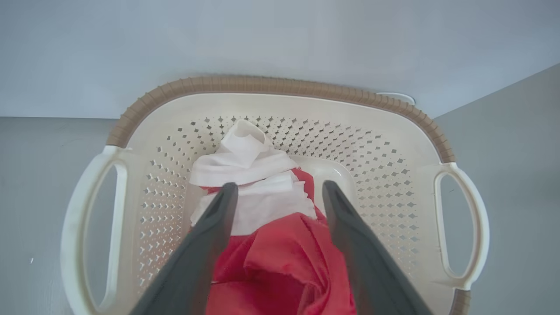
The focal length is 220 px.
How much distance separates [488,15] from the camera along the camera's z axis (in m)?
0.108

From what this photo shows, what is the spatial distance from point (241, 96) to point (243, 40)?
0.053 m

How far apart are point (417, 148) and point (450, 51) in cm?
8.8

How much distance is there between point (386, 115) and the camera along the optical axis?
0.188 meters

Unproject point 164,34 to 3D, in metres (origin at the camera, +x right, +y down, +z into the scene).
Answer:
(-0.062, -0.064, 0.114)

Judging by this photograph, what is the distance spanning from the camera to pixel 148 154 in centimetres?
17.9

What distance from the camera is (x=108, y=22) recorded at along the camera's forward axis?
0.337 feet

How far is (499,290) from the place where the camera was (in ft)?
1.108

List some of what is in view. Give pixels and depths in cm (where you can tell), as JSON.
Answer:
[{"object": "clothes", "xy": [271, 245]}, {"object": "basket", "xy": [349, 131], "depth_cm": 21.8}]

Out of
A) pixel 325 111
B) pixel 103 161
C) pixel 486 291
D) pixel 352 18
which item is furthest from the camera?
pixel 486 291

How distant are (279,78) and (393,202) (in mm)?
177

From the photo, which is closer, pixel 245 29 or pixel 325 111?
pixel 245 29

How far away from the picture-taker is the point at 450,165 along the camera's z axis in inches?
6.90

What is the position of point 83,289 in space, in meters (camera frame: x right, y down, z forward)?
(-0.122, 0.086, 0.127)

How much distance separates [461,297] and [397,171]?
0.376 ft

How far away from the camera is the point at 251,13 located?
0.103 meters

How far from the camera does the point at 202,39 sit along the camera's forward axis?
119 mm

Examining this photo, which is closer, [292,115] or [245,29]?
[245,29]
